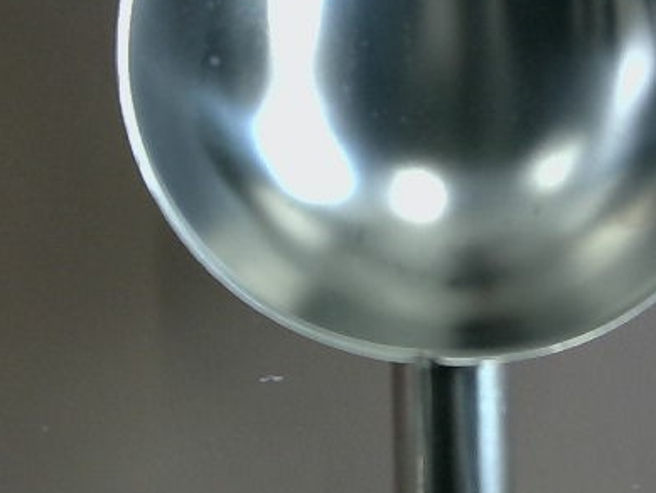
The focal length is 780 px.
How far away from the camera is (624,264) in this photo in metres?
0.132

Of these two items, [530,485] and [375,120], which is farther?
[530,485]

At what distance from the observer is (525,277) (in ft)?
0.423

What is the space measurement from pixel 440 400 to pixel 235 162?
0.174 feet

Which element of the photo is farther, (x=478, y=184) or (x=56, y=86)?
(x=56, y=86)

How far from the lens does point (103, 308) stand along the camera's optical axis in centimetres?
18.6

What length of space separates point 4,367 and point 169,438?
0.042 metres

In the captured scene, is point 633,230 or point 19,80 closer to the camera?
point 633,230

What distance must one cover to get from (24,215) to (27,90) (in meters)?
0.028

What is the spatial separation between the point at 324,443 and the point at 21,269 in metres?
0.081

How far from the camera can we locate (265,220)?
0.131 meters

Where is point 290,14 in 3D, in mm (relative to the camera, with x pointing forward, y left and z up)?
(130, 6, 39)

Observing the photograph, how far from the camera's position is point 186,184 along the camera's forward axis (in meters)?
0.131

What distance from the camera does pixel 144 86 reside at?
13.2 cm

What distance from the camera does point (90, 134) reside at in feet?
0.586

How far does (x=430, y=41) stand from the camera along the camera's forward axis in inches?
5.13

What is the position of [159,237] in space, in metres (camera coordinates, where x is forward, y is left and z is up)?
(0.182, 0.039, 0.002)

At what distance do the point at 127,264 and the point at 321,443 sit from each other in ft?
0.202

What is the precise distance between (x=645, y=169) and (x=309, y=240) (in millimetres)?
60

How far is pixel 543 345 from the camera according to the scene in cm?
12.5

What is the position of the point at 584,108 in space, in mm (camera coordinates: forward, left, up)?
(131, -44, 24)
